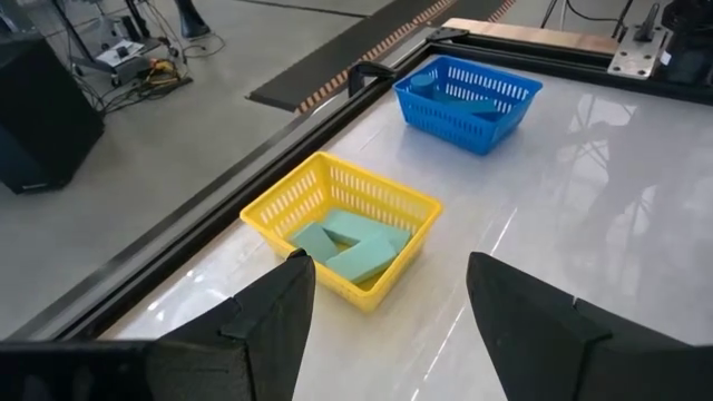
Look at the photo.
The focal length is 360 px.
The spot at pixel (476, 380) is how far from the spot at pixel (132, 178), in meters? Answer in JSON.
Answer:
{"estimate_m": 2.129}
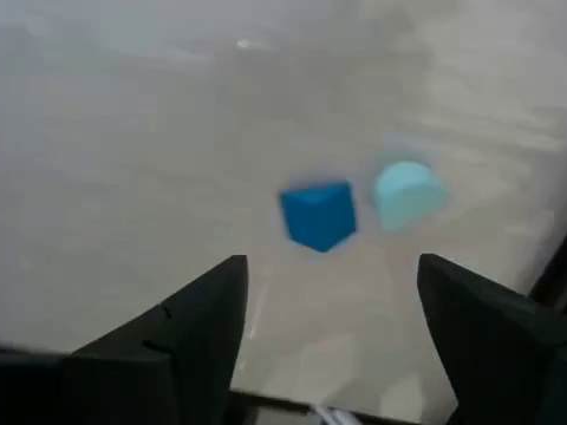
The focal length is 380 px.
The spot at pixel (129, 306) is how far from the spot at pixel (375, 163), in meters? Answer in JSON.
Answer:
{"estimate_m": 0.196}
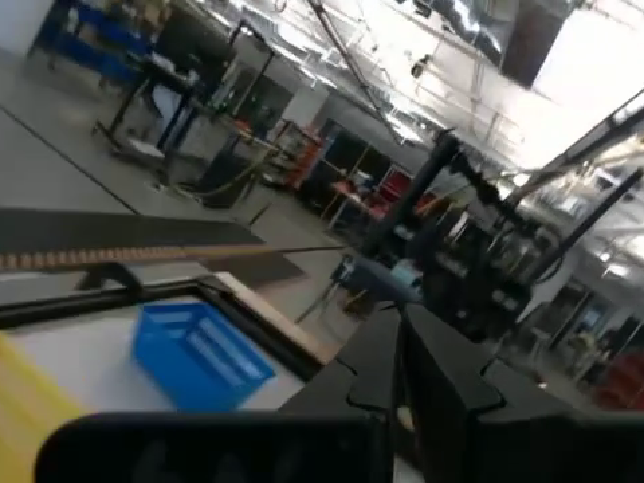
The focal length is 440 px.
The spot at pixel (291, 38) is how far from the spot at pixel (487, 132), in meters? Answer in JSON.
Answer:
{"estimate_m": 2.393}
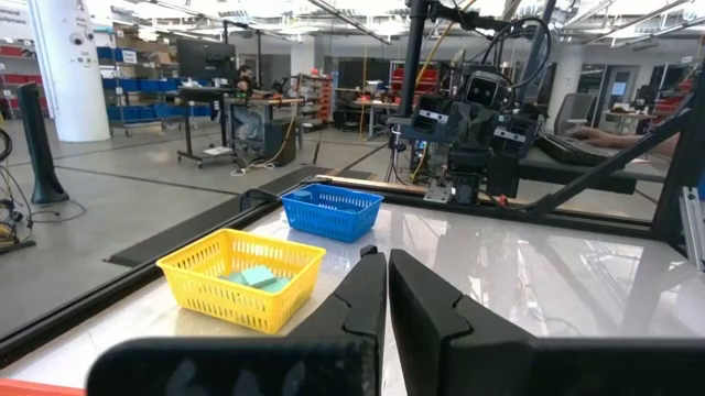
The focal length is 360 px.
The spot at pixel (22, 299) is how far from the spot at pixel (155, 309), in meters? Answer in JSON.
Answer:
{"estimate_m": 1.928}
